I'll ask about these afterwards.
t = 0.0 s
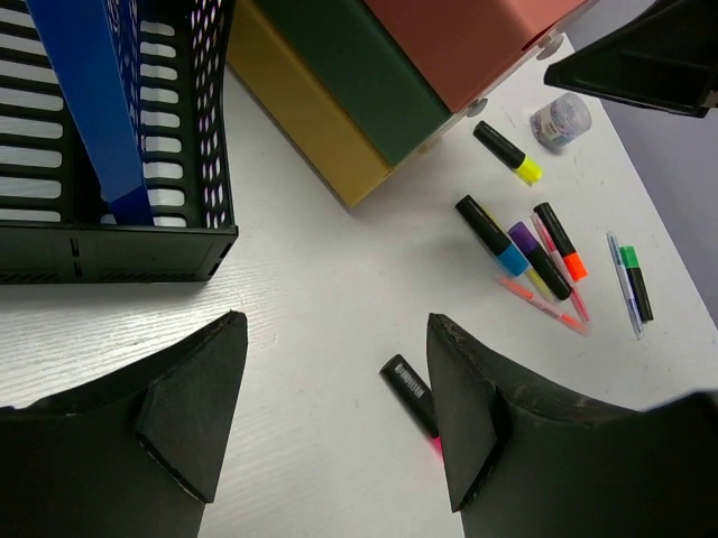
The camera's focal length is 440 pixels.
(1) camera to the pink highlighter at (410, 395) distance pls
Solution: Maybe 14.6in.
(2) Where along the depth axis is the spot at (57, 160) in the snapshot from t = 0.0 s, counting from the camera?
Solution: The depth is 12.1in.
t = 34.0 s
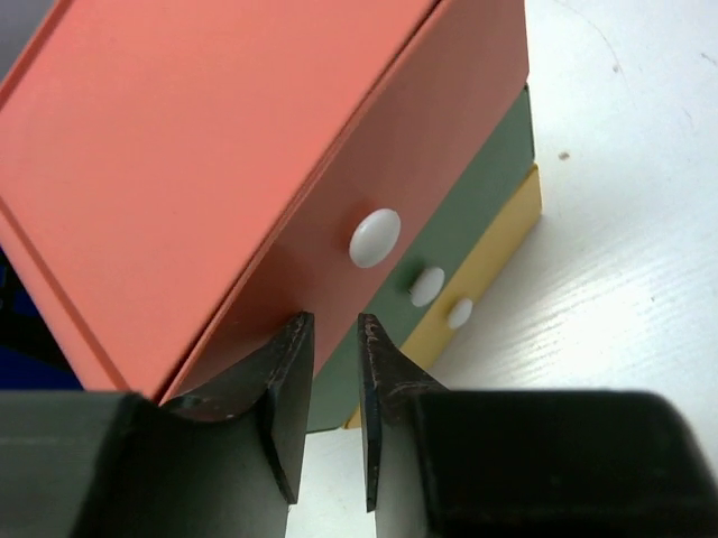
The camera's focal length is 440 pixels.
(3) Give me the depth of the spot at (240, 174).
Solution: The spot at (240, 174) sits about 5.3in away.
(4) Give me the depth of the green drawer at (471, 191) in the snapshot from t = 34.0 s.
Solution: Approximately 8.0in.
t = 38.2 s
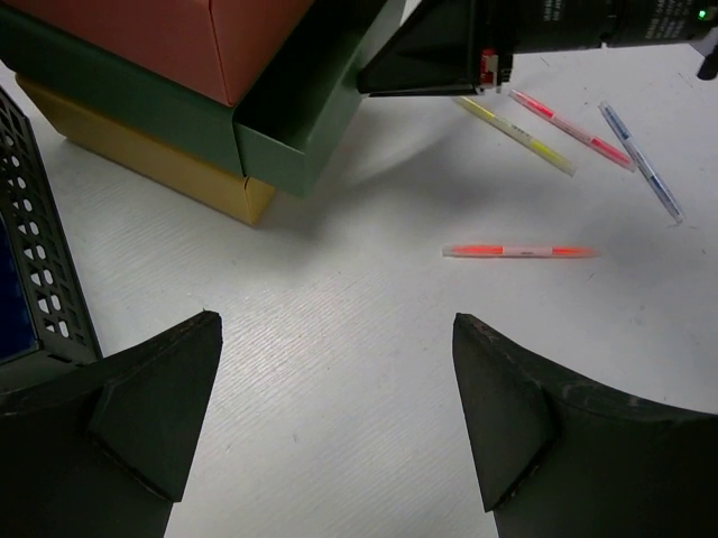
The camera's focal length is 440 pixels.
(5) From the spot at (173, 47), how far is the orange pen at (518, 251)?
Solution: I'd say 12.7in.
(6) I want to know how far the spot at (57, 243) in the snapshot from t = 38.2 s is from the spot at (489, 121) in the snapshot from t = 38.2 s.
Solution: It's about 16.5in.
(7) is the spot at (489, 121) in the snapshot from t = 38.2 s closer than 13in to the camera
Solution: No
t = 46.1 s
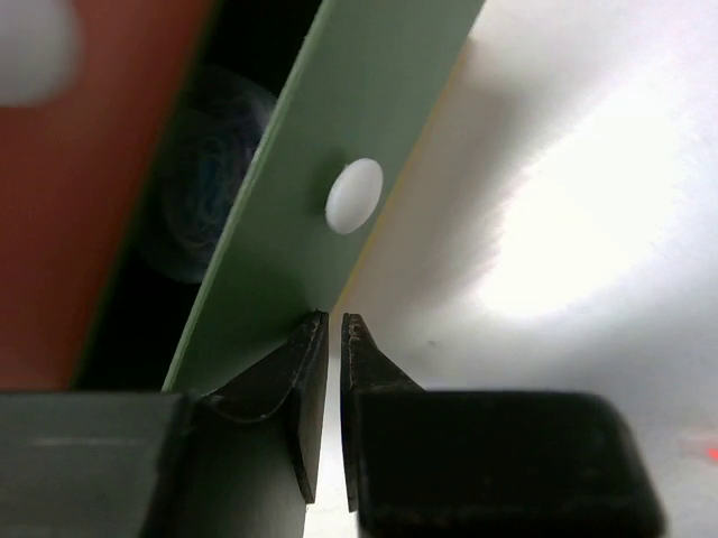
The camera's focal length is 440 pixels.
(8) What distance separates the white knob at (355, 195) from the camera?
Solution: Close to 4.7in.
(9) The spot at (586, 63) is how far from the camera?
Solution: 7.7in, roughly.
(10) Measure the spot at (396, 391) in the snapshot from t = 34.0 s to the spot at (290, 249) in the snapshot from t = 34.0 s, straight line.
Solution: That's roughly 2.5in.
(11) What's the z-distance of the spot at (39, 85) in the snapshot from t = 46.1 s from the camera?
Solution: Around 2.9in.
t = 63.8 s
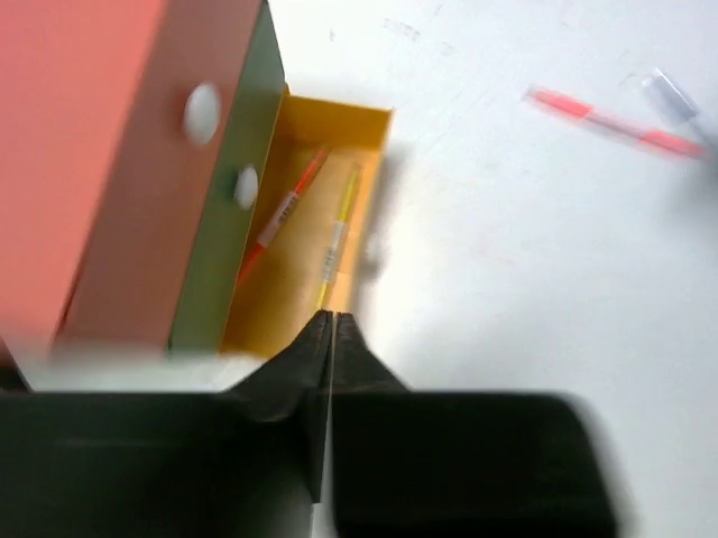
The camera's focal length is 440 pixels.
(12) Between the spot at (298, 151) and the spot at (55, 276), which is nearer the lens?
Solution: The spot at (55, 276), by the look of it.
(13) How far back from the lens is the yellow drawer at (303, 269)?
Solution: Estimated at 13.3in.
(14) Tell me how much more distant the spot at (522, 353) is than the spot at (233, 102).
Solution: Approximately 4.9in.
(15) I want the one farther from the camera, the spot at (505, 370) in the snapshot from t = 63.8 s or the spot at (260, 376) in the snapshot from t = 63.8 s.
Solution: The more distant is the spot at (505, 370) in the snapshot from t = 63.8 s.
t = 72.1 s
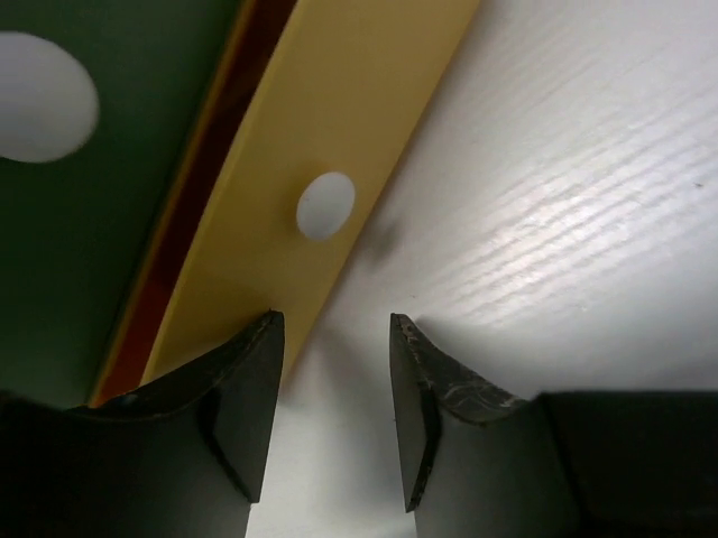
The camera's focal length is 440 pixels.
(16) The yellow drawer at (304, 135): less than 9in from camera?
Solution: Yes
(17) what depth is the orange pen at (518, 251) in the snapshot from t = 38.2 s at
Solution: Somewhere near 16.0in.
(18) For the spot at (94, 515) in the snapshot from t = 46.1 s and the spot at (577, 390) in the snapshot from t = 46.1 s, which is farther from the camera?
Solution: That would be the spot at (577, 390) in the snapshot from t = 46.1 s.
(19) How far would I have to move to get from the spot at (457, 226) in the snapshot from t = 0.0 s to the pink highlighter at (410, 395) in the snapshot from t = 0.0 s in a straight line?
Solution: It comes to 7.9in.
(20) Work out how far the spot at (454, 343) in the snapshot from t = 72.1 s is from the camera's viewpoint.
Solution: Roughly 5.9in from the viewpoint.
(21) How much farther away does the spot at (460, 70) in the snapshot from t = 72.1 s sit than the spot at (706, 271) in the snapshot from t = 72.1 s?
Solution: Roughly 1.5in farther from the camera.
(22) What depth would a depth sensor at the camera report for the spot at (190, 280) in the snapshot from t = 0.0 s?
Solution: The spot at (190, 280) in the snapshot from t = 0.0 s sits about 12.7in away.
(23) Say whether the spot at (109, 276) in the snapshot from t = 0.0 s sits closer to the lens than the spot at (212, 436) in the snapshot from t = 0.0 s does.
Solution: No
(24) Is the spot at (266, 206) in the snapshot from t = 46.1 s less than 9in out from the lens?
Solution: Yes
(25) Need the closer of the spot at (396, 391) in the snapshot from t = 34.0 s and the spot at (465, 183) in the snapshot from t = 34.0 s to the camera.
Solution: That's the spot at (396, 391) in the snapshot from t = 34.0 s.
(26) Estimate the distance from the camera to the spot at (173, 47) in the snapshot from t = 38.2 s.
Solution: 8.7in or so.
